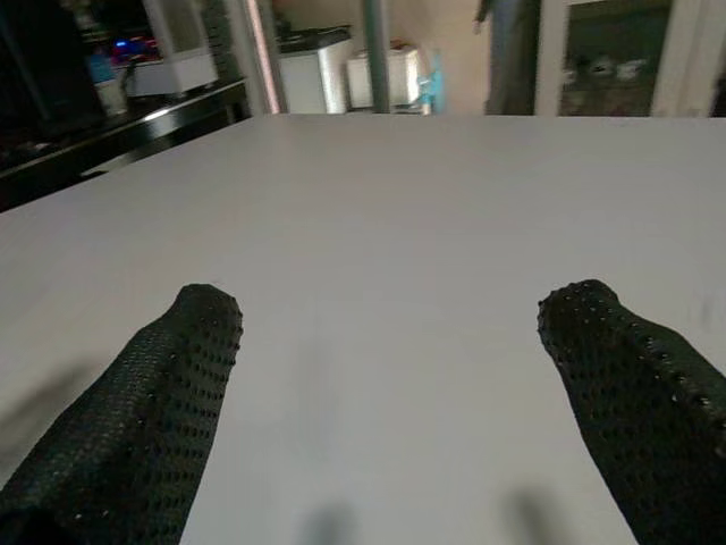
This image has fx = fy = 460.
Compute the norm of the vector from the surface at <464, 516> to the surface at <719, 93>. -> They're about 139.3 cm apart.
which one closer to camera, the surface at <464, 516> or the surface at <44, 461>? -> Pretty sure it's the surface at <44, 461>.
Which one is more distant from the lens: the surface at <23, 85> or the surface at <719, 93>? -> The surface at <719, 93> sits farther back.
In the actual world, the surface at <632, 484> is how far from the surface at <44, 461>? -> Somewhere around 8.4 cm.
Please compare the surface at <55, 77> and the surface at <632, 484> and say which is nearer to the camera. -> Closer: the surface at <632, 484>
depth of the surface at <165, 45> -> I'd say 125.9 cm.
